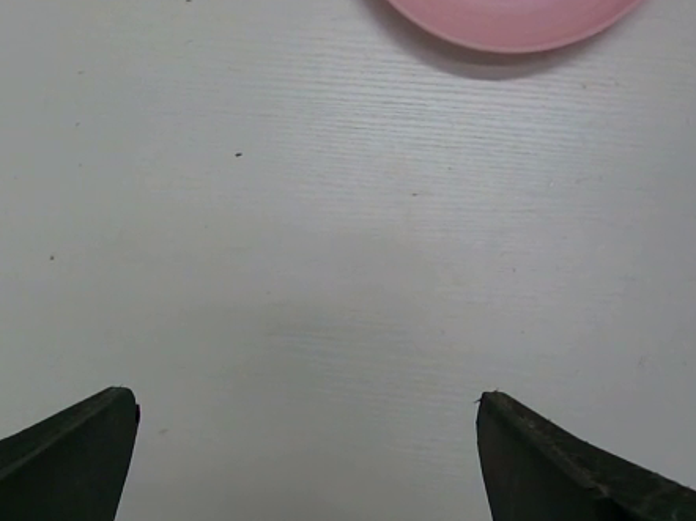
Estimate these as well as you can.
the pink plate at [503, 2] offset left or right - 10.6 cm to the right.
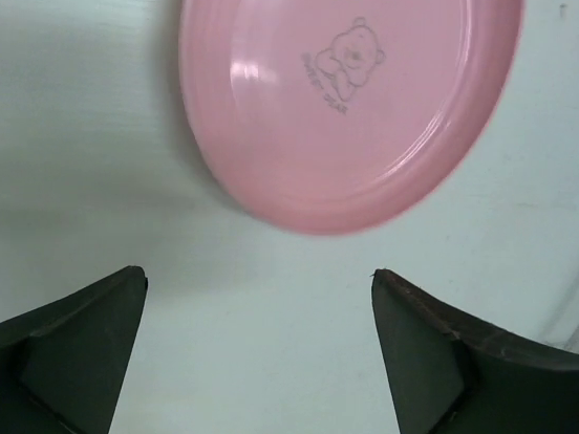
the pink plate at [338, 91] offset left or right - 4.3 cm to the right.
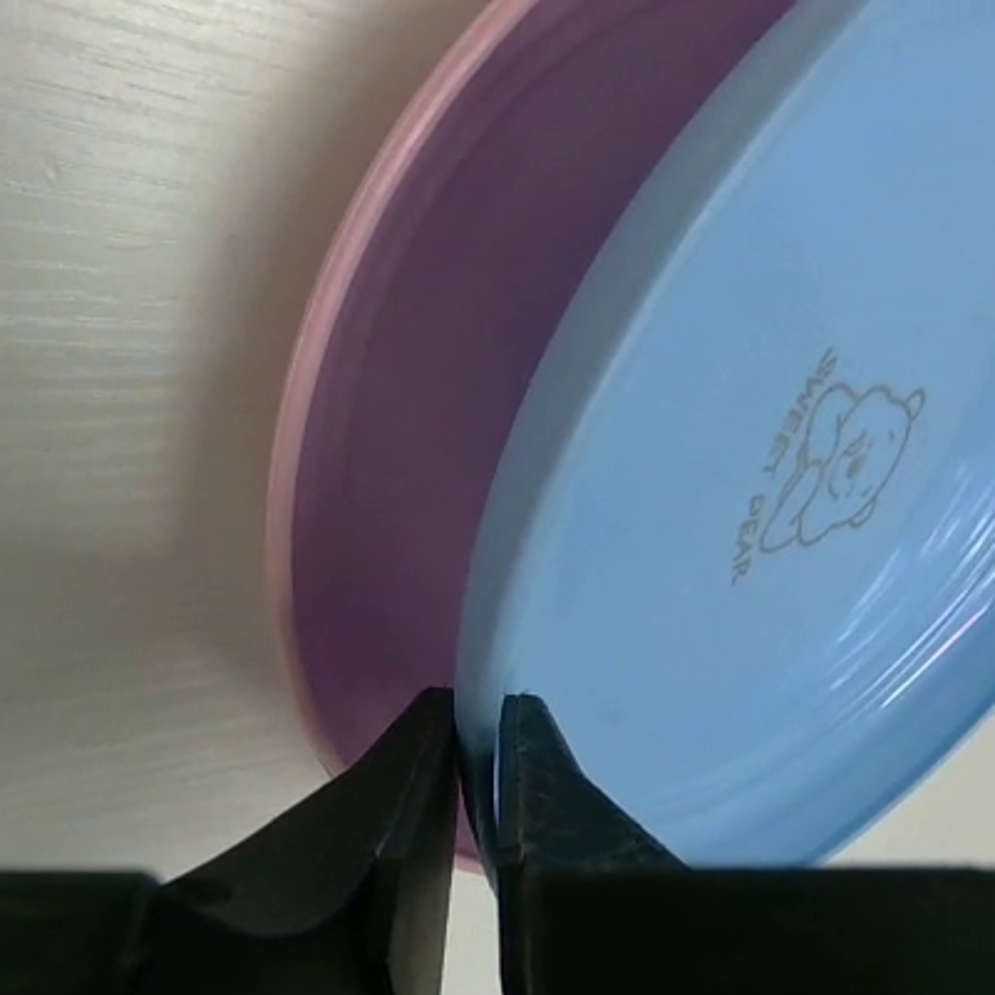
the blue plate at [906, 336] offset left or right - 7.6 cm to the right.
